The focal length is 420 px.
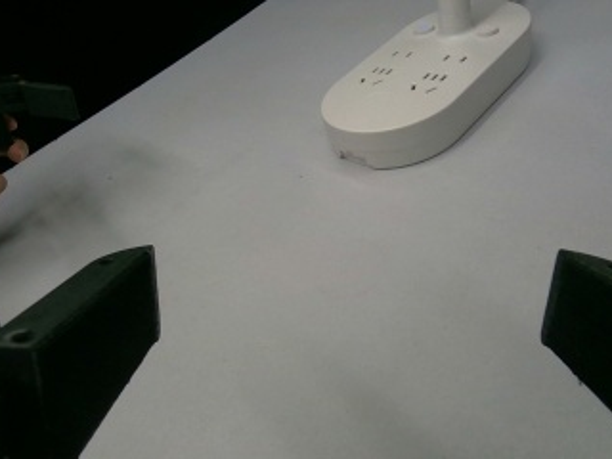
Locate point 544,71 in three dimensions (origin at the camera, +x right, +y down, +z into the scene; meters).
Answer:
(0.163, -0.108, 0.283)

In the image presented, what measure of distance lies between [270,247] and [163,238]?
3.67 inches

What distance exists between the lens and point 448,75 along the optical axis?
26.3cm

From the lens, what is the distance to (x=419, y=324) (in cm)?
18.8

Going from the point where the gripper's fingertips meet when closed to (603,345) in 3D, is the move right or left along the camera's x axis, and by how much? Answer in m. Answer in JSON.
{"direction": "right", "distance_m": 0.046}

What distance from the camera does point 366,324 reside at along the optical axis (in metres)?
0.198

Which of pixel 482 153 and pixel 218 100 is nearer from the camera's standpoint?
pixel 482 153

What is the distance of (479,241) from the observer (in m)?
0.208

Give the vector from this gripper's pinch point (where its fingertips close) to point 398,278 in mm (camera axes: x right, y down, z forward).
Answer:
(38, 16, 97)

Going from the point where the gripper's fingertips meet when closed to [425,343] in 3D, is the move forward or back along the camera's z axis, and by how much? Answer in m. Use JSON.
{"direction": "forward", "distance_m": 0.069}

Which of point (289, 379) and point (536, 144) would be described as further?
point (536, 144)

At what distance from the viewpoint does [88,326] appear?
2.67 inches

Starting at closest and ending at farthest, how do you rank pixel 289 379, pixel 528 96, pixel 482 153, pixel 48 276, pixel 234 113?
1. pixel 289 379
2. pixel 482 153
3. pixel 528 96
4. pixel 48 276
5. pixel 234 113

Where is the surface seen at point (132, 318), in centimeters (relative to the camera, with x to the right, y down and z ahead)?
(-3.4, 1.7, 8.0)

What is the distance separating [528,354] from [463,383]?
0.092 feet

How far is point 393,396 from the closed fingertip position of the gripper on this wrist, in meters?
0.088

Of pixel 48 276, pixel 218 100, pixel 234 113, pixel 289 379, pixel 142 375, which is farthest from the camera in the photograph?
pixel 218 100

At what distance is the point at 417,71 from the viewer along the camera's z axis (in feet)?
0.915

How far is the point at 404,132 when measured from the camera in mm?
245

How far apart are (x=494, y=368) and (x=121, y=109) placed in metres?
0.509

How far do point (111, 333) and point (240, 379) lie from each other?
13.8cm

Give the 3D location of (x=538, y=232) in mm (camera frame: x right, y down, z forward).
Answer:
(112, 1, 199)

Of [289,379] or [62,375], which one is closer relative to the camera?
[62,375]

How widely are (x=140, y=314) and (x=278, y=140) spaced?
27.1 cm

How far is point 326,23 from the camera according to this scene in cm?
48.0

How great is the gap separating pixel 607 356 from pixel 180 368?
0.192m

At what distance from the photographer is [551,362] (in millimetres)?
159
